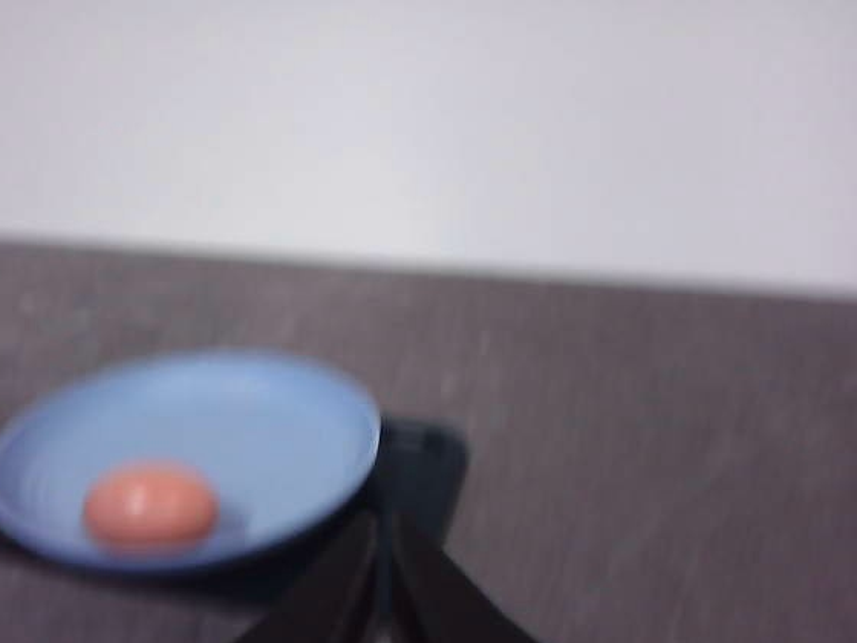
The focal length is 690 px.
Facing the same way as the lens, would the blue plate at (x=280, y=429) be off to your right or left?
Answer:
left
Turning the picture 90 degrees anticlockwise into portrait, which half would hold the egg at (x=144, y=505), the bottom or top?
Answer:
bottom
